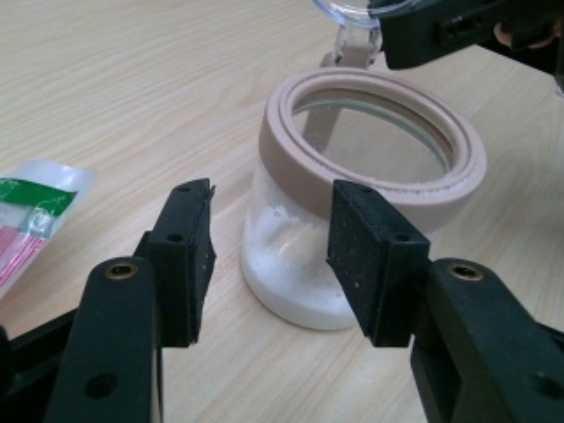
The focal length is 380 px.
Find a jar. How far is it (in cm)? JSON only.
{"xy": [388, 120], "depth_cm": 16.5}
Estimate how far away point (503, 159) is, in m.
0.290
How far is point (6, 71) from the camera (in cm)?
29.4
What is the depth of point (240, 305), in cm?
18.7
